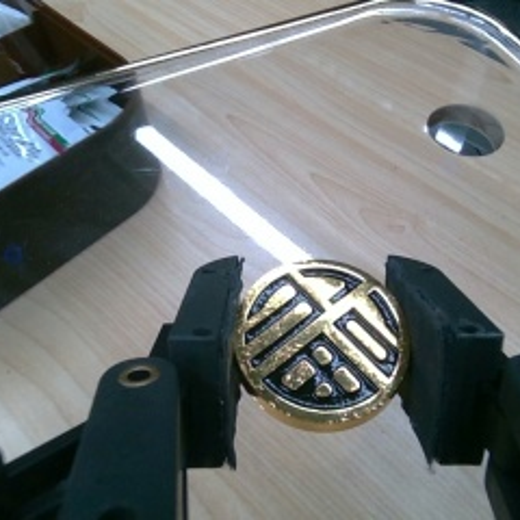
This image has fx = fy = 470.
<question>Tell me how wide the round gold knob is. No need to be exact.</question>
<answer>3 centimetres</answer>
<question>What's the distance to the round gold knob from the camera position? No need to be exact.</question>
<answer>9 centimetres</answer>
